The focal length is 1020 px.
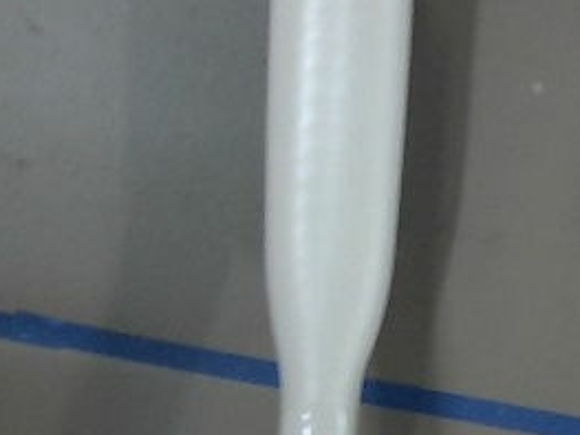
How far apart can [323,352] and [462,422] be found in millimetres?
88

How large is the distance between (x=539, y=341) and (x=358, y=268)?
0.09 meters

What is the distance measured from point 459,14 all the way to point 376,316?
10.2 cm

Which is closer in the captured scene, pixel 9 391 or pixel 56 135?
pixel 56 135

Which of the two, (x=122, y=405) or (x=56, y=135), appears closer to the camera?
(x=56, y=135)

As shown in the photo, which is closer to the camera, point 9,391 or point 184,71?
point 184,71

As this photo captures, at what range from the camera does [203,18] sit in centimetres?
33.4

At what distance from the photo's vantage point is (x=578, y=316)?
0.35 metres

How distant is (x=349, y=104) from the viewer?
28.2 centimetres

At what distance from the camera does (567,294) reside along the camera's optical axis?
346 mm

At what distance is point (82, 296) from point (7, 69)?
0.08 m

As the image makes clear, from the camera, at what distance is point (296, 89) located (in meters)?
0.28

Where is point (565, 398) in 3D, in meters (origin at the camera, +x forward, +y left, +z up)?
(0.357, -0.097, -0.065)

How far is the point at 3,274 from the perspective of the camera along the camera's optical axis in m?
0.36

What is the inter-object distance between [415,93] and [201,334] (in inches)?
4.38

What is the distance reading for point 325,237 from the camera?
0.958 feet

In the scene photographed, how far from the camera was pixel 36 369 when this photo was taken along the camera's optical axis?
0.37m

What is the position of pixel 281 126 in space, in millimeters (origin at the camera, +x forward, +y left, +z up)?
(289, 2, 25)

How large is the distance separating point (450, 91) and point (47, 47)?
131 mm

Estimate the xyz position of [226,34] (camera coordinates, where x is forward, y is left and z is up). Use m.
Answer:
(0.334, 0.020, 0.059)

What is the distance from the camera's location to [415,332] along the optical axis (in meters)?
0.36
